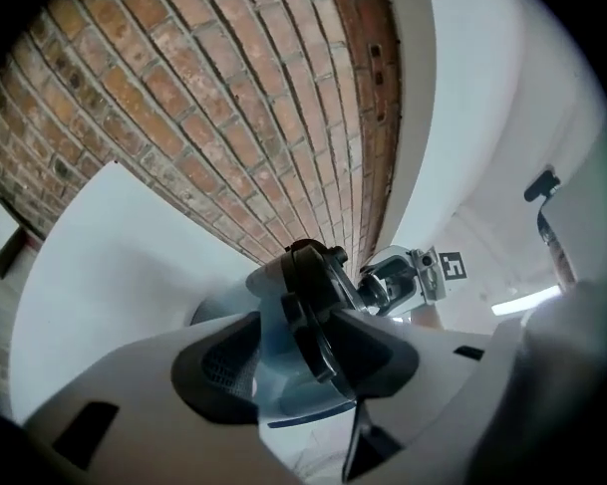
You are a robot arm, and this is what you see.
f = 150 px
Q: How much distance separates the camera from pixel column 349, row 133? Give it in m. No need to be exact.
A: roughly 0.36m
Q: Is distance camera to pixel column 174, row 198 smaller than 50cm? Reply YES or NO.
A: YES
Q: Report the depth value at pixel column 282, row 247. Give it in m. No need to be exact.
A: roughly 0.63m
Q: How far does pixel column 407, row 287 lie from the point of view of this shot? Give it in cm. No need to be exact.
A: roughly 25cm
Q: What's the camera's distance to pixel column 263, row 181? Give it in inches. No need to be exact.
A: roughly 15in
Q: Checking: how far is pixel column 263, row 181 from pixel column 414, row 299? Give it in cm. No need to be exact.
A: roughly 43cm
